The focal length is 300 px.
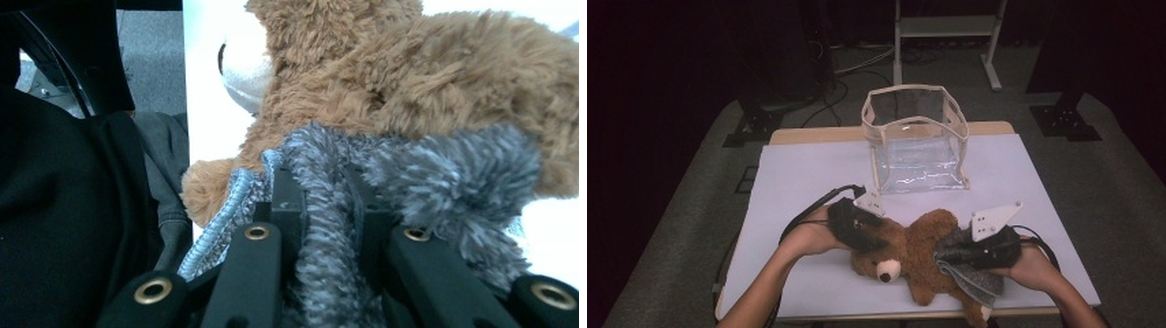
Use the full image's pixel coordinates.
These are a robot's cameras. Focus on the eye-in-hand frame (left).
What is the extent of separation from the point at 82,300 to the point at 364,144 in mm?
257

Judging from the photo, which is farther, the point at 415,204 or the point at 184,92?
the point at 184,92

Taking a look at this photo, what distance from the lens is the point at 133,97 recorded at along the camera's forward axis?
1.196 m

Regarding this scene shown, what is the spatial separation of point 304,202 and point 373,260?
0.024m

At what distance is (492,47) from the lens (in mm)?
87

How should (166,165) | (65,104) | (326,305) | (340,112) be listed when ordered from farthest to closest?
1. (65,104)
2. (166,165)
3. (340,112)
4. (326,305)

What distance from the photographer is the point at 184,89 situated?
1.209 m

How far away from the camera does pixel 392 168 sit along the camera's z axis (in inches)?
3.37

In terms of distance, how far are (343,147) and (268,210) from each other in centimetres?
4.7

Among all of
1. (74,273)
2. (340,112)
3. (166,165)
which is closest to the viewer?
(340,112)

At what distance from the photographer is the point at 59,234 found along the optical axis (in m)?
0.240

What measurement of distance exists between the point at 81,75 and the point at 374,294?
50.2 cm

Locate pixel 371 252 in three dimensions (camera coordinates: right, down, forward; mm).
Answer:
(22, 23, 78)

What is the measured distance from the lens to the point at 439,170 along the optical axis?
0.078 meters

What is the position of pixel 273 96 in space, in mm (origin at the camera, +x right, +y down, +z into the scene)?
(-9, -38, 168)

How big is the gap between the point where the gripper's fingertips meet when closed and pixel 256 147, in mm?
59

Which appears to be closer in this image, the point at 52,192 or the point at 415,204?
the point at 415,204

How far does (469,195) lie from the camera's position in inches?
3.06

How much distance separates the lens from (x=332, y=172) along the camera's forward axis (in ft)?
0.329

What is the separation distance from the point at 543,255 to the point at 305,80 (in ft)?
0.633

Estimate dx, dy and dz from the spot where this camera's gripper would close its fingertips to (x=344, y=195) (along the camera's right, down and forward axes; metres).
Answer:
(0.008, 0.003, -0.021)

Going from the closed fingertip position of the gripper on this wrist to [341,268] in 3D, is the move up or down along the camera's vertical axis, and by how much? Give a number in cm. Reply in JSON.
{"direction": "down", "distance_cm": 2.0}

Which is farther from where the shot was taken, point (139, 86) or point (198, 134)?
point (139, 86)

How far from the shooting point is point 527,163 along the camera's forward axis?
0.254 ft

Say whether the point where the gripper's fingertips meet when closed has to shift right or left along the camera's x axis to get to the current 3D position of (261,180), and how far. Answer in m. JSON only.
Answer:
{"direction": "left", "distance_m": 0.019}

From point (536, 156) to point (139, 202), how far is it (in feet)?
1.048

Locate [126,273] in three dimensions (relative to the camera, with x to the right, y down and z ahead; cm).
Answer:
(-14.9, 9.9, 26.9)
